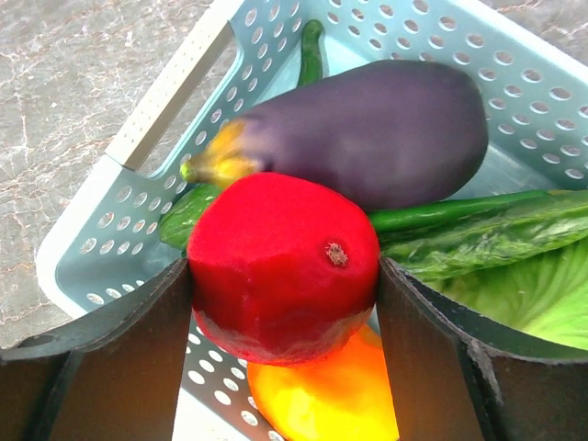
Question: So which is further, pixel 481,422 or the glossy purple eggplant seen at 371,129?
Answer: The glossy purple eggplant seen at 371,129

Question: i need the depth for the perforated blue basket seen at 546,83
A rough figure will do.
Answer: About 18 cm

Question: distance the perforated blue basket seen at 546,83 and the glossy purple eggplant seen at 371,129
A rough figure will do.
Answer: About 8 cm

